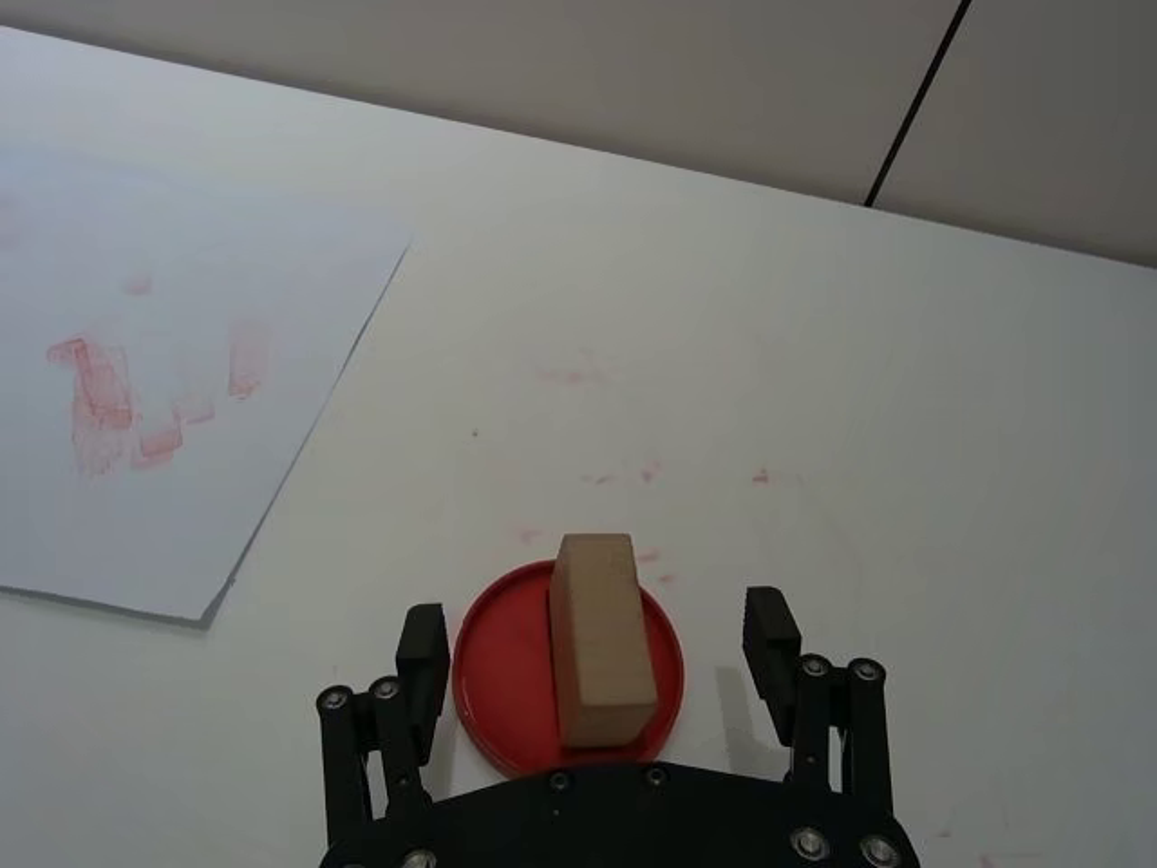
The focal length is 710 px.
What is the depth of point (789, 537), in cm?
26.4
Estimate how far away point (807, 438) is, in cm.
29.3
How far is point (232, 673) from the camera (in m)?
0.21
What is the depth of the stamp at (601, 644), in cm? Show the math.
Actual size ≈ 5.7 cm
Opposite edges: (590, 533), (612, 746)
Apparent size = √((612 - 590)² + (746 - 533)²) = 214 px
Distance = focal length × actual size / apparent size = 710 × 5.7 / 214 = 18.9 cm
